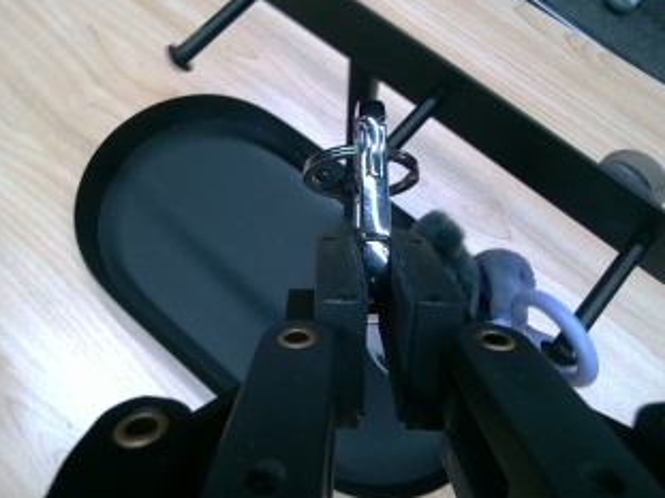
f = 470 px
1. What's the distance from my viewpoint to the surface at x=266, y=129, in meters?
0.321 m
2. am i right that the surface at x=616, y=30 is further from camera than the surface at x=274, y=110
yes
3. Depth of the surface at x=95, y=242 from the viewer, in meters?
0.305 m
